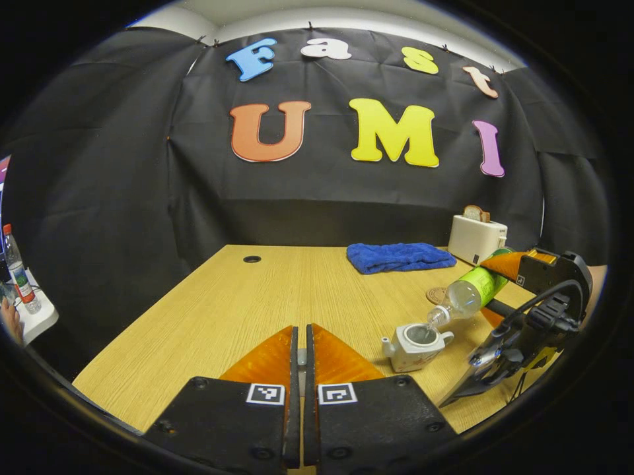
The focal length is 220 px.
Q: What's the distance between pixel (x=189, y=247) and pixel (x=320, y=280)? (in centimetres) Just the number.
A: 59.4
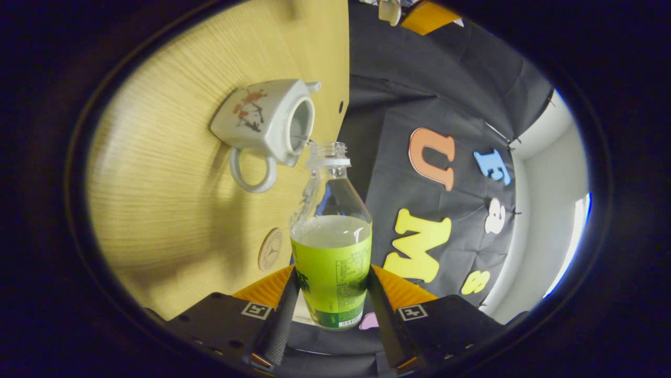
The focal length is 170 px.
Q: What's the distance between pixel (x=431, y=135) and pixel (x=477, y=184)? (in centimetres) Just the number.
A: 46.1
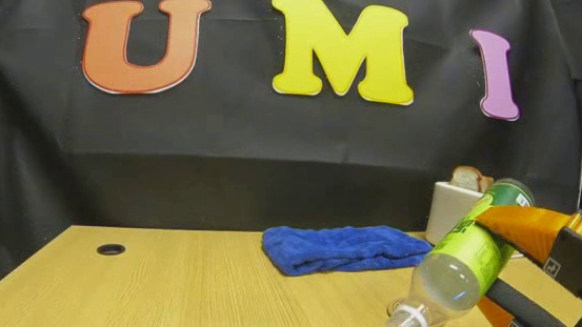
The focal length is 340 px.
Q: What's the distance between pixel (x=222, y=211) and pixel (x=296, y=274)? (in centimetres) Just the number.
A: 27.2
